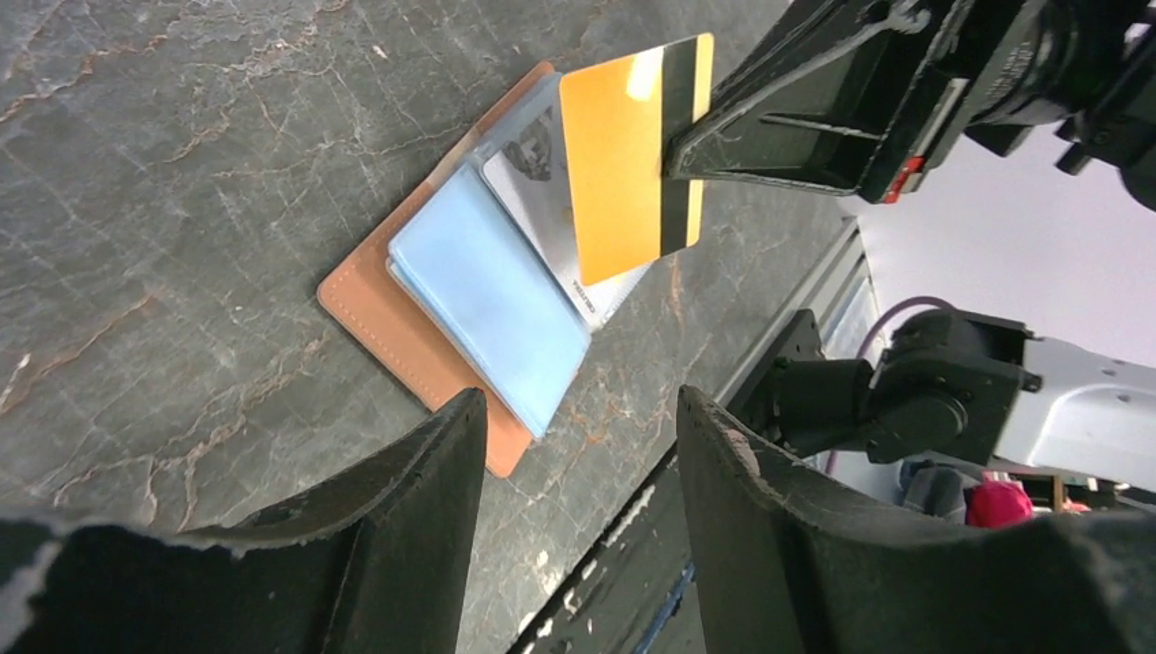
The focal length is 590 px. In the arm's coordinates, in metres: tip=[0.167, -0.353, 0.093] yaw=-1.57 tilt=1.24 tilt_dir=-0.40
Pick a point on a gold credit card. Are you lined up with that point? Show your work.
Gold credit card: at (631, 98)
Where the gripper would land if lowered vertically: (397, 412)
Error right in the picture ≈ 0.025 m
Error up in the picture ≈ 0.096 m
Picture right, in the arm's axes = (cos(yaw), sin(yaw)) = (cos(-1.57), sin(-1.57)) = (0.001, -1.000)
Picture up, in the arm's axes = (-sin(yaw), cos(yaw)) = (1.000, 0.001)
Move = error right × picture right + error up × picture up = 0.025 × (0.001, -1.000) + 0.096 × (1.000, 0.001) = (0.096, -0.025) m
New position = tip + move = (0.167, -0.353) + (0.096, -0.025) = (0.263, -0.378) m
Length of the move = √(0.096² + (-0.025)²) = 0.099 m
Lined up (within 0.02 m)? 0.099 ≥ 0.02, so no
